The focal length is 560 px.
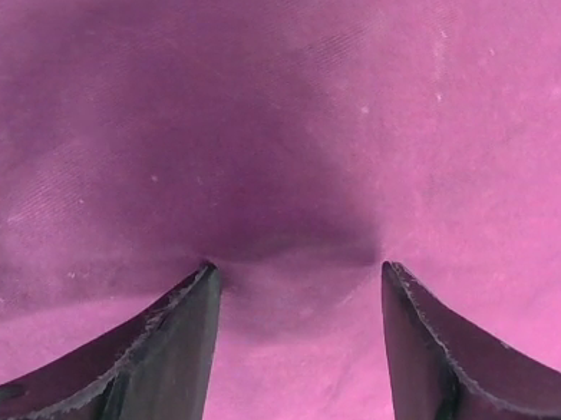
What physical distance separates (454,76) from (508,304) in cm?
9.2

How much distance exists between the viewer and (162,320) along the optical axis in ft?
0.343

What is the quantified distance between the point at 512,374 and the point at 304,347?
104mm

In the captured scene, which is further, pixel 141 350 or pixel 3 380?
pixel 3 380

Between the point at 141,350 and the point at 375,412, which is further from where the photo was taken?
the point at 375,412

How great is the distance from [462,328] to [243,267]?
0.065 m

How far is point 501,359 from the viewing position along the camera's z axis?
82 millimetres

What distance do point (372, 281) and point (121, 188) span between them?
75mm

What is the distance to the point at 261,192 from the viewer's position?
0.433ft

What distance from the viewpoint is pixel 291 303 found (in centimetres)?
15.9

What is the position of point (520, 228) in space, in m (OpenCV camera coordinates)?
(0.070, 0.006, 0.158)

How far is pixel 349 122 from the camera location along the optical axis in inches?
4.90

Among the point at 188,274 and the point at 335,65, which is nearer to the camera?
the point at 335,65

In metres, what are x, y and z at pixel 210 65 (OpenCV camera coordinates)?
(-0.014, -0.028, 0.109)

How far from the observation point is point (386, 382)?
201mm

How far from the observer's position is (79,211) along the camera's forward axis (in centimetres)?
12.7

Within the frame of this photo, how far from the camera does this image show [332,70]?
0.379 ft

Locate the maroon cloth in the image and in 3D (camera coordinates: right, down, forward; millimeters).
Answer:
(438,43), at (34, -36, 116)
